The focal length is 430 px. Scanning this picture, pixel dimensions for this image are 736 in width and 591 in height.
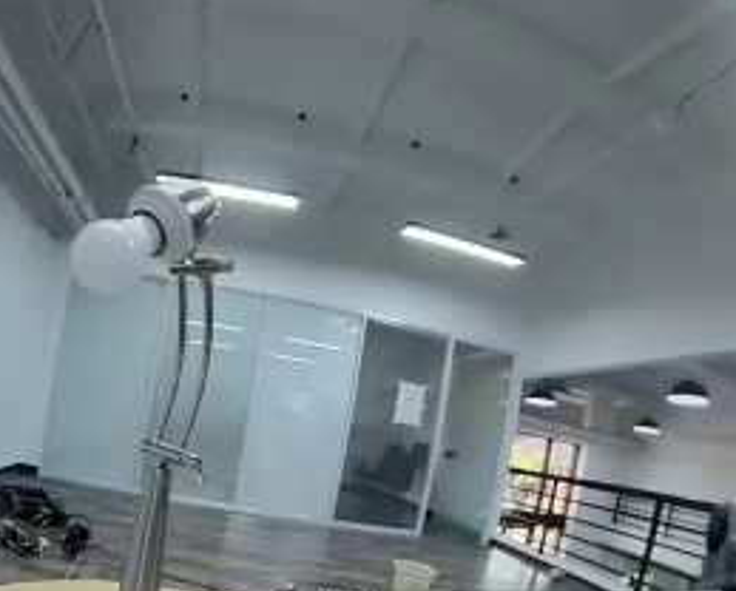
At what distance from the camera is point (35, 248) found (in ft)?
11.60

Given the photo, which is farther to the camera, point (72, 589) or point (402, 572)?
point (402, 572)

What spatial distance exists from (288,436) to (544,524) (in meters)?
3.66

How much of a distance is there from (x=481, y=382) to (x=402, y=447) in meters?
1.48

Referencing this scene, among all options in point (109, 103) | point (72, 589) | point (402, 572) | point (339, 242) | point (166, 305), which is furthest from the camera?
point (339, 242)

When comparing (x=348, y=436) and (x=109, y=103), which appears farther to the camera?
(x=348, y=436)

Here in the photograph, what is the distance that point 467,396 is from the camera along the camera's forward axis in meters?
5.76

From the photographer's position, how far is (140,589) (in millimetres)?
250

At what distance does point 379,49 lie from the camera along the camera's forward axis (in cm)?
348.7

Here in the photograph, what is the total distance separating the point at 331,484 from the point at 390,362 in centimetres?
157.5

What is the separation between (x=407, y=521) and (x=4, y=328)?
4.85 metres

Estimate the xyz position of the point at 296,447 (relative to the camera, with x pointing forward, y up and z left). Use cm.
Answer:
(450.4, -165.0, 72.2)

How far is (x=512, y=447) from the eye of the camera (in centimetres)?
546.5

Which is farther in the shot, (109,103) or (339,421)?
(339,421)

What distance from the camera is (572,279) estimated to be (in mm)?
5405

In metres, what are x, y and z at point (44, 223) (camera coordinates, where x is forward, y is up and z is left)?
(3.706, 0.968, 3.204)

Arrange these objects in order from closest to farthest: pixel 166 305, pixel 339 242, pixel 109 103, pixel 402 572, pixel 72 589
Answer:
pixel 72 589
pixel 402 572
pixel 109 103
pixel 166 305
pixel 339 242

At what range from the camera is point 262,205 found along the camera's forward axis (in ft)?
16.62

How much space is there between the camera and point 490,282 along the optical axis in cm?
581.3

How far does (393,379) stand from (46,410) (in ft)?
13.09

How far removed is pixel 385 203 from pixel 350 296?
115.7 centimetres

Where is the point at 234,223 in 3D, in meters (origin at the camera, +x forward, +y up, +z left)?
(4.899, 0.878, 1.470)

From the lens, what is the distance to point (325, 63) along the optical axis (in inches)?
143.06
